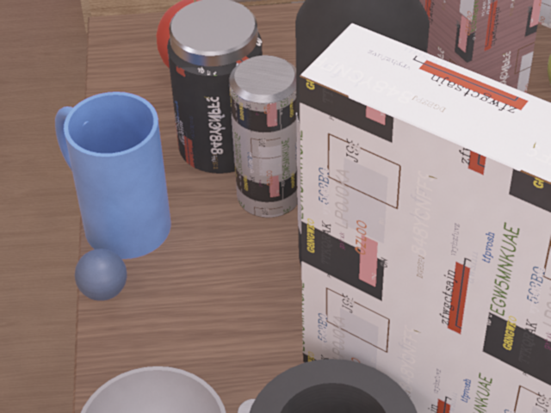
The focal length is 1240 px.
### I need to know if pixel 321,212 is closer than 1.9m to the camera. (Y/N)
Y

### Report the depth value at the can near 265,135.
approximately 0.939m

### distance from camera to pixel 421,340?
approximately 0.806m

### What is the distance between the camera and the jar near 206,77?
approximately 0.962m

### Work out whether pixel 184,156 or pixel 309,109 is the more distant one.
pixel 184,156

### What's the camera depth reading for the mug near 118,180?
approximately 0.920m

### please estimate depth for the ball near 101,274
approximately 0.929m

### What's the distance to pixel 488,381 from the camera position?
approximately 0.792m

